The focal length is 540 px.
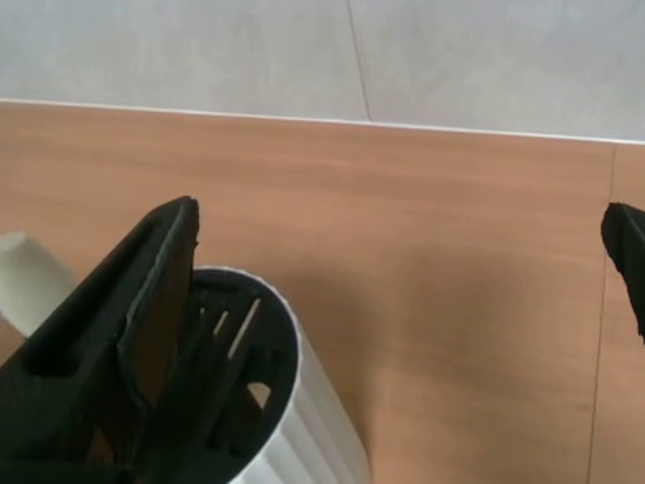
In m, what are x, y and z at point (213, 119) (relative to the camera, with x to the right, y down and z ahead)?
(-0.173, -0.197, 0.870)

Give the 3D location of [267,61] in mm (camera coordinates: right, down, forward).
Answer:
(-73, -244, 725)

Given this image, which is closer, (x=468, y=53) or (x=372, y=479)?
(x=372, y=479)

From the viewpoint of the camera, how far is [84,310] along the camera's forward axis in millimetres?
95

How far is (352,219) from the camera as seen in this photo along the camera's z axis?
64.6cm

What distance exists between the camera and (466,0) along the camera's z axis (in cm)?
55.5

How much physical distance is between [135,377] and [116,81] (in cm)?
89.1

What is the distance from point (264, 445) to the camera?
25.4 cm

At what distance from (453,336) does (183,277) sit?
417mm

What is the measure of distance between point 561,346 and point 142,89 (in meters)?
0.728

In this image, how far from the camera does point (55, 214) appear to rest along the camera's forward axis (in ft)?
2.684

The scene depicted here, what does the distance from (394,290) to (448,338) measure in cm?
8.1

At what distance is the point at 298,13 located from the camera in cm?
65.3

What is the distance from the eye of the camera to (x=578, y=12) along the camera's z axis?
0.515m

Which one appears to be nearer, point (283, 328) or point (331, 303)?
point (283, 328)

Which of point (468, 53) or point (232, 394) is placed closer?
point (232, 394)

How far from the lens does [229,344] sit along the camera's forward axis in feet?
0.985

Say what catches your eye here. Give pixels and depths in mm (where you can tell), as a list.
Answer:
- holder (310,428): 286 mm
- handle (18,272)
